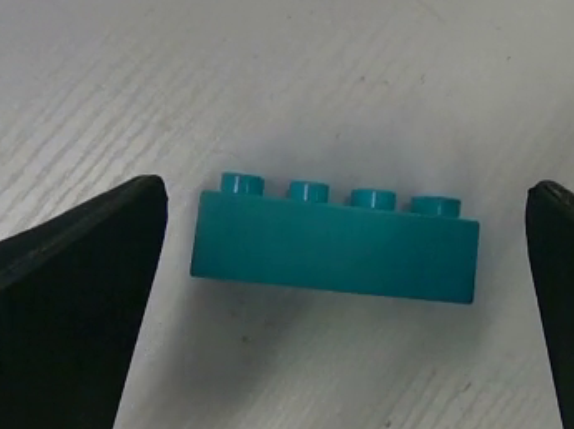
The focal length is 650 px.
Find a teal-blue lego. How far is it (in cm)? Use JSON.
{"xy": [335, 240], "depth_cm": 15.6}
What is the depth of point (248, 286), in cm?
17.2
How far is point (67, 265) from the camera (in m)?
0.102
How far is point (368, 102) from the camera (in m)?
0.182
